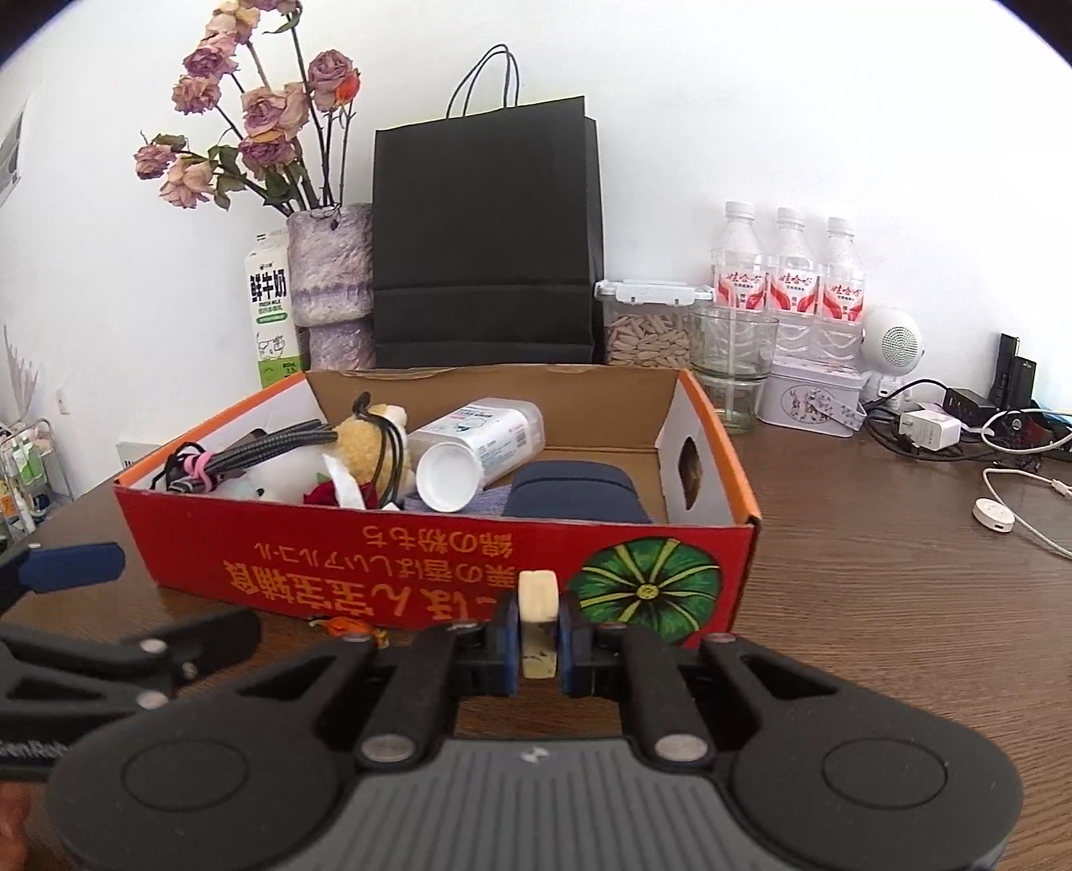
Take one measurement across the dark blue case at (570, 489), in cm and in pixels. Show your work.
True size ≈ 6.5 cm
Edge pixels: (510, 487), (636, 493)
Apparent size = √((636 - 510)² + (493 - 487)²) = 126 px
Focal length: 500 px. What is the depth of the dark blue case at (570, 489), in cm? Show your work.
Depth = focal length × true size / apparent size = 500 × 6.5 / 126 = 25.8 cm
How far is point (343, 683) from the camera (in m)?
0.070
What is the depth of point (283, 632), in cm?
21.6
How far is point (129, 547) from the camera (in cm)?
28.1
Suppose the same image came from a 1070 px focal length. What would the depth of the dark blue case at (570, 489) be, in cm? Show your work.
Depth = focal length × true size / apparent size = 1070 × 6.5 / 126 = 55.2 cm
